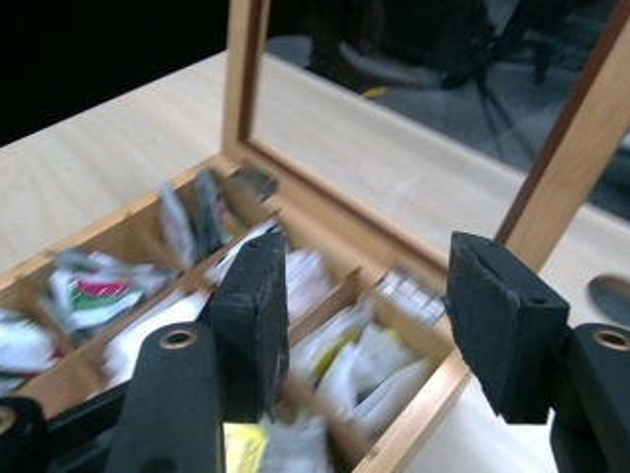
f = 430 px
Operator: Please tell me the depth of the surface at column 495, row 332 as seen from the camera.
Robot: 73 millimetres
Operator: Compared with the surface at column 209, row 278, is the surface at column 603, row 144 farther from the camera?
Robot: nope
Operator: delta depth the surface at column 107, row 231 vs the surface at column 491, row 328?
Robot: 202 millimetres
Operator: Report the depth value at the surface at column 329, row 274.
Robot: 265 millimetres
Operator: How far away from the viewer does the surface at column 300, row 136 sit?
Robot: 273 millimetres
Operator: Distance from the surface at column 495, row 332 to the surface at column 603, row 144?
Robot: 124 millimetres
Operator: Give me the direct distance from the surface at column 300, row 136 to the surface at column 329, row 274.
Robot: 89 millimetres
